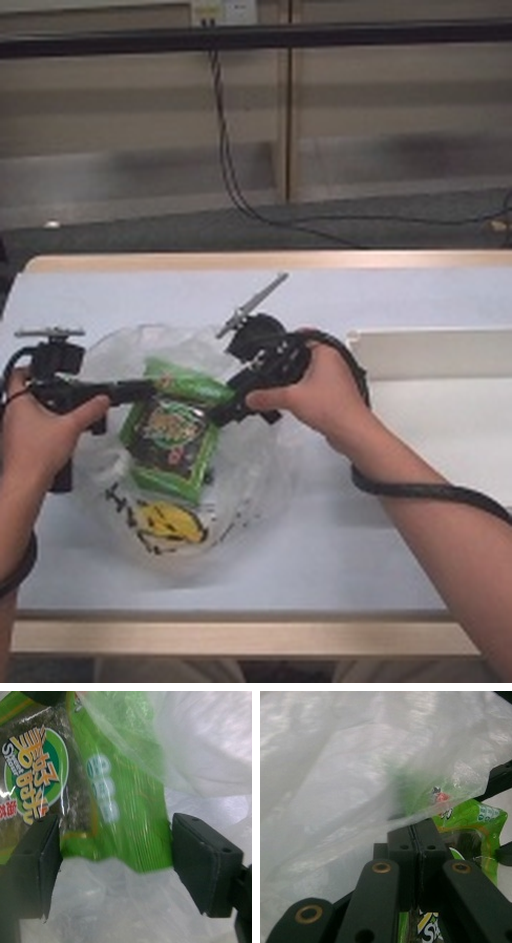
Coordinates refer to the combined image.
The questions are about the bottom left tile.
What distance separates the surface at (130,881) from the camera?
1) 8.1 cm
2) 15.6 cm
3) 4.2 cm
2)

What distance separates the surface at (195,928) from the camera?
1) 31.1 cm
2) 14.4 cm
2)

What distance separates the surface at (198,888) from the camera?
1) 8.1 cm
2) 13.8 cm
1)

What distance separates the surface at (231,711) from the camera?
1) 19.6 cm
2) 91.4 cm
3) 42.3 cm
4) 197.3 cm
1)

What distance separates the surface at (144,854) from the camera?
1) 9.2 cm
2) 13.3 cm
1)

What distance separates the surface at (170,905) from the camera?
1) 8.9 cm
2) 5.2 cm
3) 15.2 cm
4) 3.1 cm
3)

